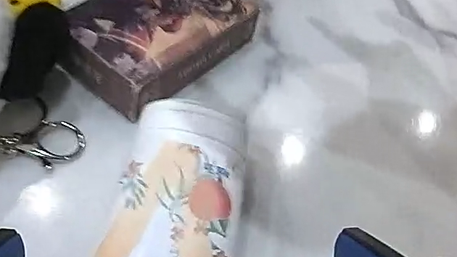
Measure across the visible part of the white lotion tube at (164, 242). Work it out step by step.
Real span ≈ 4.5 cm
Endpoints: (103, 238), (237, 248)
Apparent span = sqrt((237 - 103)^2 + (248 - 238)^2) = 134 px
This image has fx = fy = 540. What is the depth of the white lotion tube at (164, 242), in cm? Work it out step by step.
Distance = focal length * real span / apparent span = 540 * 4.5 / 134 = 18.1 cm
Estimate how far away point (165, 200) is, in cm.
17.6
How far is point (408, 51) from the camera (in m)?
0.29
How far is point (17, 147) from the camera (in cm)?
21.0
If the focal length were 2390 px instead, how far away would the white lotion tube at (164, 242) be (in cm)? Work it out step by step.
Distance = focal length * real span / apparent span = 2390 * 4.5 / 134 = 80.3 cm
